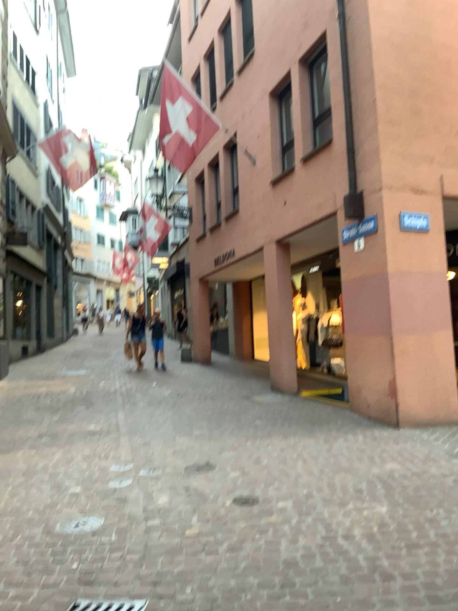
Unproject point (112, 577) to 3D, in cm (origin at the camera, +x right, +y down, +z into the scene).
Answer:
(-60, 144, 264)

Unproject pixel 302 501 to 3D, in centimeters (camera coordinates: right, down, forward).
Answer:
(54, 145, 367)

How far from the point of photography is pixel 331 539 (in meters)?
3.02

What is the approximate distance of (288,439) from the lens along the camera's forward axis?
15.9 feet

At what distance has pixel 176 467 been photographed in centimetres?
441

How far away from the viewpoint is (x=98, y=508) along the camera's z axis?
376 cm

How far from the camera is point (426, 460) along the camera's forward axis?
4.06 meters

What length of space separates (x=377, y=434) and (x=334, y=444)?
1.50 ft

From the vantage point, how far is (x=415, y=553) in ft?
9.24

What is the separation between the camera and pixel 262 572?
265cm

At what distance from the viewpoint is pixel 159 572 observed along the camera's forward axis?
2.69 m

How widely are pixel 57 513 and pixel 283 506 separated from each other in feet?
5.28

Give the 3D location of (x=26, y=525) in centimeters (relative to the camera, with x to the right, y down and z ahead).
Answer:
(-133, 149, 338)

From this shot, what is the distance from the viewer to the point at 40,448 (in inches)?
192
